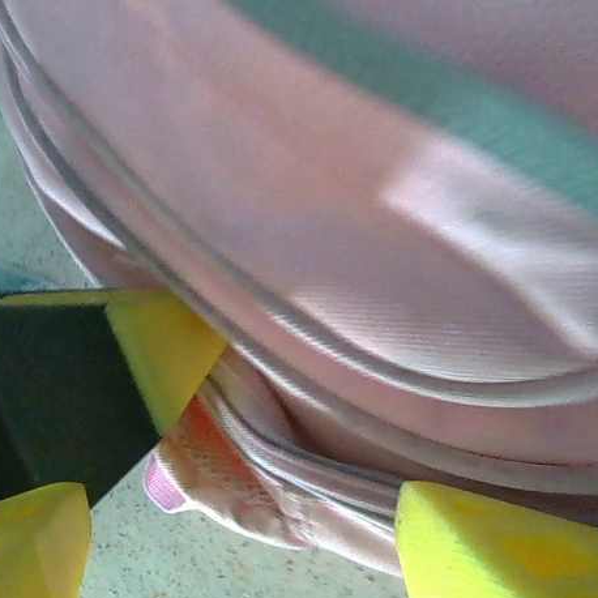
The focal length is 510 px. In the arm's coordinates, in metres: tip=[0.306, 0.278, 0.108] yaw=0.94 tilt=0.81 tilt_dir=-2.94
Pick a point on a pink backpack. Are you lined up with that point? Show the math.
Pink backpack: pixel (428, 362)
Where the gripper would land if lowered straight down: (347, 464)
Error right in the picture ≈ 0.024 m
Error up in the picture ≈ 0.026 m
Picture right, in the arm's axes = (cos(yaw), sin(yaw)) = (cos(0.94), sin(0.94)) = (0.590, 0.808)
Picture up, in the arm's axes = (-sin(yaw), cos(yaw)) = (-0.808, 0.590)
Move = error right × picture right + error up × picture up = 0.024 × (0.590, 0.808) + 0.026 × (-0.808, 0.590) = (-0.007, 0.035) m
Goal = tip + move = (0.306, 0.278) + (-0.007, 0.035) = (0.299, 0.313) m
Distance to move = √((-0.007)² + 0.035²) = 0.036 m
Lined up (within 0.02 m)? 0.036 ≥ 0.02, so no
